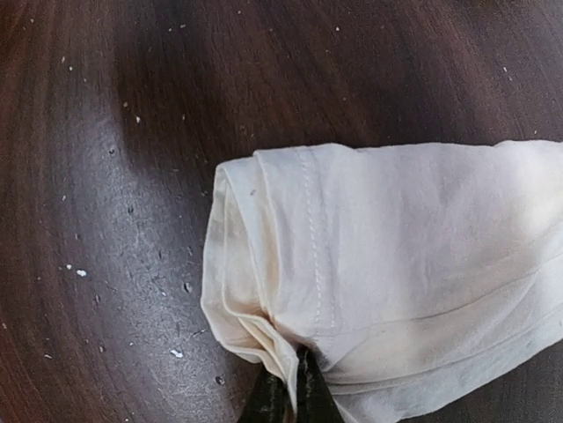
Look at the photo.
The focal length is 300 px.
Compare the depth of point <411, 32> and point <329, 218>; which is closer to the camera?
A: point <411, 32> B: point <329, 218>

B

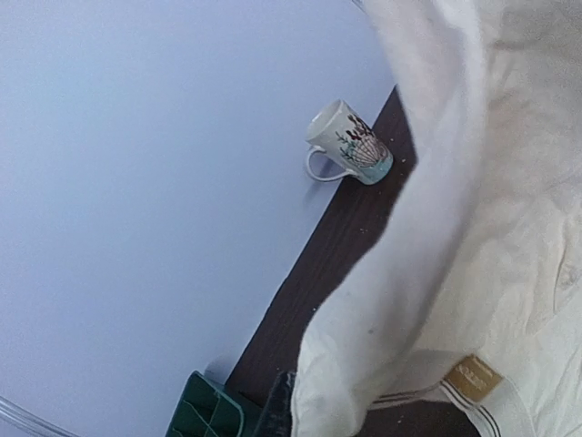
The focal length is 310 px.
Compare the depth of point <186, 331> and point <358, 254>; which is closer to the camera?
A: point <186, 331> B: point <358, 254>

B

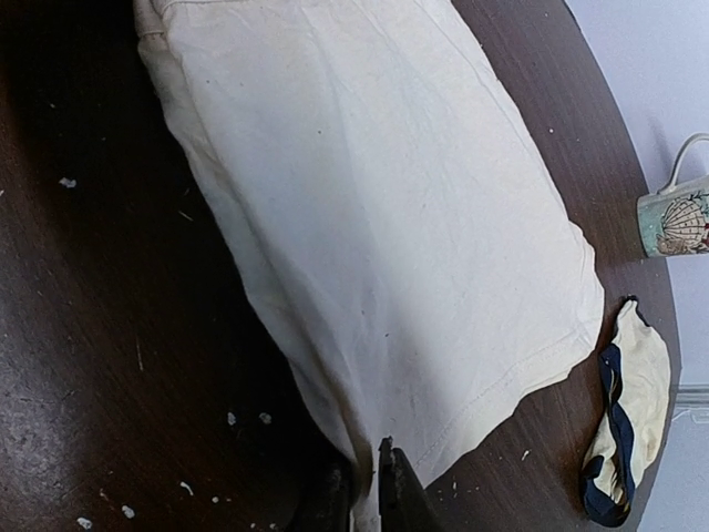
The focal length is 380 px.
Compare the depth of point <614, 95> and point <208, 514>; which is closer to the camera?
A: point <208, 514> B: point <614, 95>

A

